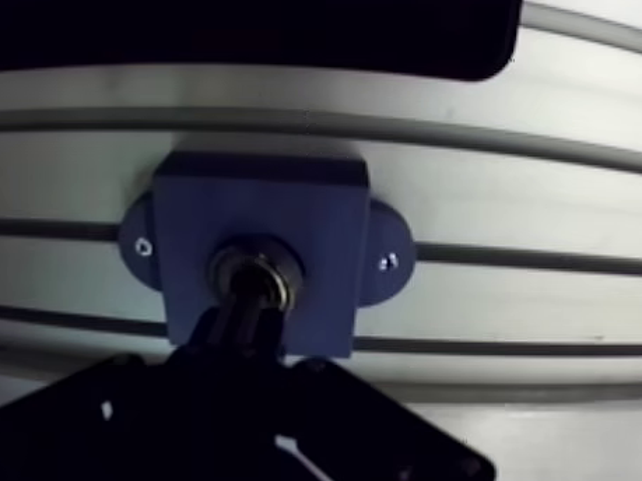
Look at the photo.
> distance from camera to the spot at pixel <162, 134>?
20 centimeters
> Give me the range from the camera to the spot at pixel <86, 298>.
23 centimeters
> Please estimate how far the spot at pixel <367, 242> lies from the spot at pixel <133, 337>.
12 centimeters
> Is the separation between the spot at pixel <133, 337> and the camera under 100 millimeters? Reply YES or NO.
NO
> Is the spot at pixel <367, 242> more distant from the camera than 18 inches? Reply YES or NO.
NO
